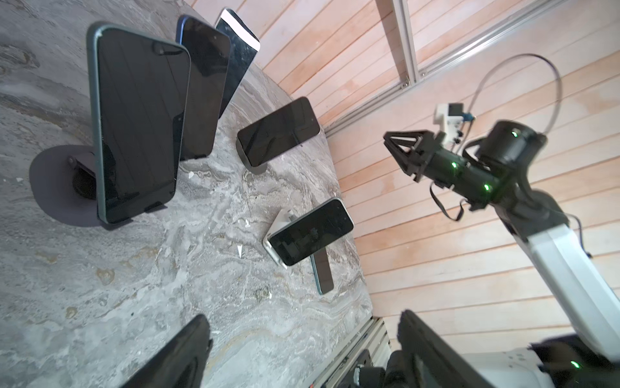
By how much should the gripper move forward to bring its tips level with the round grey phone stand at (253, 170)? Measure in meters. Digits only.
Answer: 0.367
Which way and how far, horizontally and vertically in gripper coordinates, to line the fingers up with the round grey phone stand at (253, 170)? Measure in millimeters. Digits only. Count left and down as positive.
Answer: +99, +62
